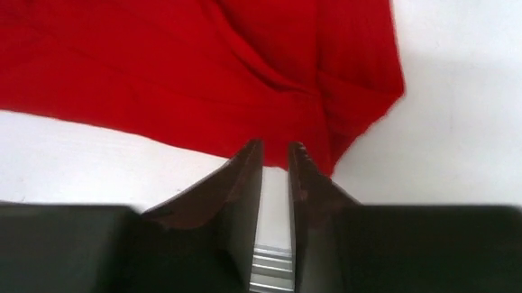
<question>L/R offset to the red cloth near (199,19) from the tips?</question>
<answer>Something like 0.047 meters to the left.</answer>
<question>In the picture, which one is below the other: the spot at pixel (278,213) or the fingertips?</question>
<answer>In the picture, the spot at pixel (278,213) is below the fingertips.</answer>
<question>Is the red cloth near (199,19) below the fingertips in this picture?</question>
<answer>No.</answer>
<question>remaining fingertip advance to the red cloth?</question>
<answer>Close to 0.092 meters.</answer>
